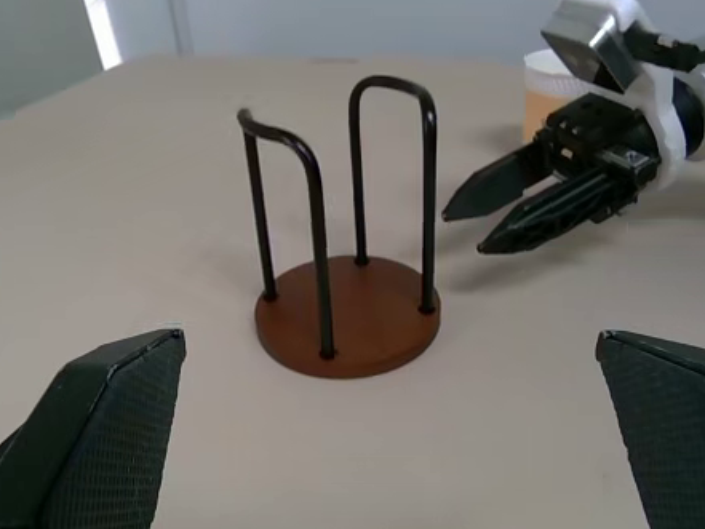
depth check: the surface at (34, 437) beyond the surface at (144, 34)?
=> no
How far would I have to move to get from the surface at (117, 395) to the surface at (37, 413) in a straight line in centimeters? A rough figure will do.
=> 1 cm
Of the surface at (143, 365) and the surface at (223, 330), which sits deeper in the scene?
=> the surface at (223, 330)
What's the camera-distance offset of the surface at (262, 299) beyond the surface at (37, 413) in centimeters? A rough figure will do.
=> 29 cm
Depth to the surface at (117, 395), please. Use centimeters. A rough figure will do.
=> 7 cm
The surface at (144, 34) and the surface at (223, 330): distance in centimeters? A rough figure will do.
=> 81 cm
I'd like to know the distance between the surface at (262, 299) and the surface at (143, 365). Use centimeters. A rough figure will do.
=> 27 cm
